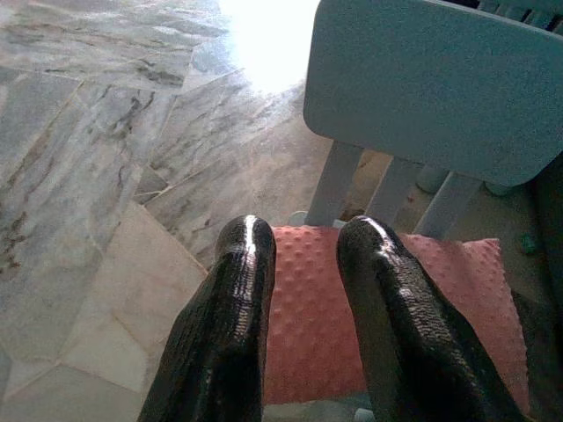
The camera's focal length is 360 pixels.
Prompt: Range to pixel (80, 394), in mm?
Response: About 717 millimetres

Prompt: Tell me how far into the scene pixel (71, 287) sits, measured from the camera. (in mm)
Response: About 829 millimetres

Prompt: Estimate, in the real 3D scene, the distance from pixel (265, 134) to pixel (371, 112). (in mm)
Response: About 762 millimetres

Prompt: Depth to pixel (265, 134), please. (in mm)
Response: About 1215 millimetres

